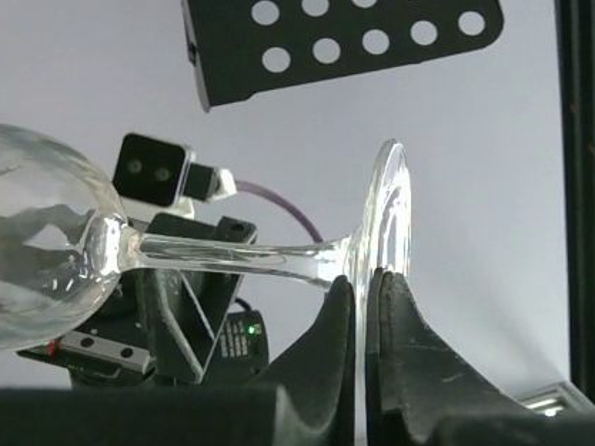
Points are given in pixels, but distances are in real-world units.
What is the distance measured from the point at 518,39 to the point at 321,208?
0.359 m

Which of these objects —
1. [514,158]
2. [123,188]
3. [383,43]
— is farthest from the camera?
[514,158]

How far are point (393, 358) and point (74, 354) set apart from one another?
0.265 m

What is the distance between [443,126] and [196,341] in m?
0.607

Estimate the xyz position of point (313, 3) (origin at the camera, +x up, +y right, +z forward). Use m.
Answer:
(0.188, 0.014, 0.525)

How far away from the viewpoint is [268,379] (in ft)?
0.274

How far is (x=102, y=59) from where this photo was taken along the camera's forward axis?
0.756m

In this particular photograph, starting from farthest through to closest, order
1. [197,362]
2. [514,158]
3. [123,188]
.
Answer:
[514,158], [123,188], [197,362]

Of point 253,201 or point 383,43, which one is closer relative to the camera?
point 383,43

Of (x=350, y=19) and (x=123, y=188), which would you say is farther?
(x=350, y=19)

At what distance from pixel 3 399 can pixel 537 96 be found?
2.953 ft

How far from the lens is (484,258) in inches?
35.55

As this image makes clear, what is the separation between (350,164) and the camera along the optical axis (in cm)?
83.4

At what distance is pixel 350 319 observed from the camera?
11.0cm

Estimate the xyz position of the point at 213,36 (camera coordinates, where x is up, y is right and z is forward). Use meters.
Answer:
(0.156, -0.069, 0.522)

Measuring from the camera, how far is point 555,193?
0.889 meters

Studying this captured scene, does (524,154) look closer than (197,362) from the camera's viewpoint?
No

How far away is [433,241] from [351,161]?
0.567 feet

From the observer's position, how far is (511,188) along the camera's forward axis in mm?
876

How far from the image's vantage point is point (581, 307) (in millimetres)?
2741

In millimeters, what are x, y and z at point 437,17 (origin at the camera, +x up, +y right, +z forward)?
(179, 122, 521)

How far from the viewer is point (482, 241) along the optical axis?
0.894 metres

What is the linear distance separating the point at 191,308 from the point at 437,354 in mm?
233
